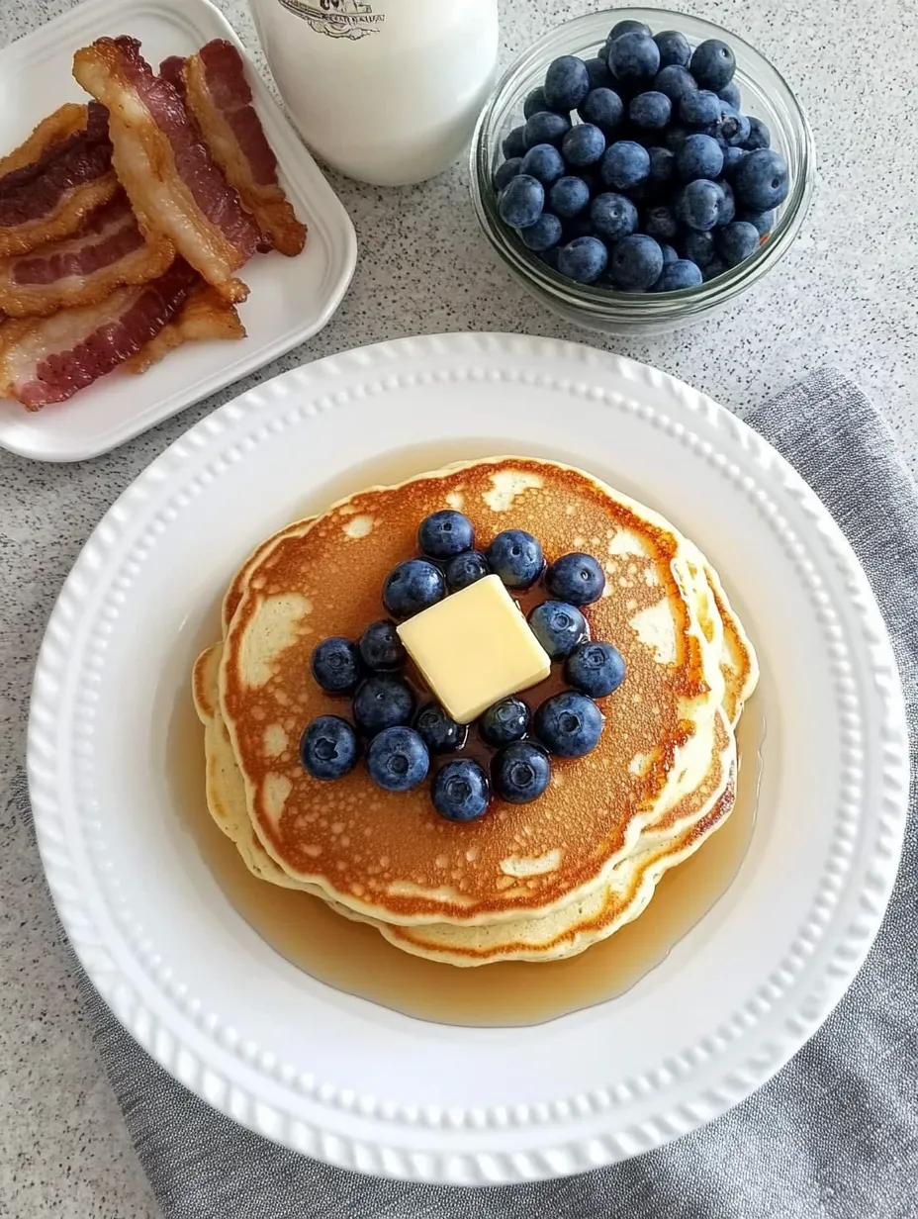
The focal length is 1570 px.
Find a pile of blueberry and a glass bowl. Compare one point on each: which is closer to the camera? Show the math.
Pile of blueberry: pixel (426, 723), depth ≈ 43.4 cm
Glass bowl: pixel (607, 299), depth ≈ 48.9 cm
Depths: 43.4 < 48.9
Answer: pile of blueberry
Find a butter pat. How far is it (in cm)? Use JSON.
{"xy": [475, 649], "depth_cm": 42.5}
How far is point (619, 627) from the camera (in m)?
0.456
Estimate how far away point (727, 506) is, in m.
0.501
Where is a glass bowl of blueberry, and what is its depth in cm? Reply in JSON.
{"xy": [640, 169], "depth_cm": 47.9}
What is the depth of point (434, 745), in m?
0.435
